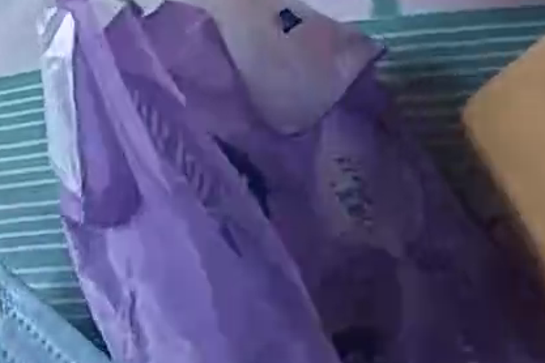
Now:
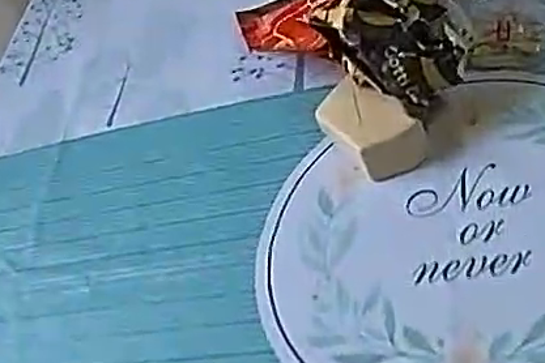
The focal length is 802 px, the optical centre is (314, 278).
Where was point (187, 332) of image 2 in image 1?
out of view
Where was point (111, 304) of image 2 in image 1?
out of view
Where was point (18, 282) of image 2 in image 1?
out of view
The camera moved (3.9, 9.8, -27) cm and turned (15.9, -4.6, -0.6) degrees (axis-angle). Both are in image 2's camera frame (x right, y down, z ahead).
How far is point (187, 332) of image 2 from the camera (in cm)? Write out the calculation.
Same point in image 1: out of view, so can't triangulate
Depth by eye ≈ 37.4 cm
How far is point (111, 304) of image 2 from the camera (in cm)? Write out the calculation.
Same point in image 1: out of view, so can't triangulate
Depth by eye ≈ 40.1 cm
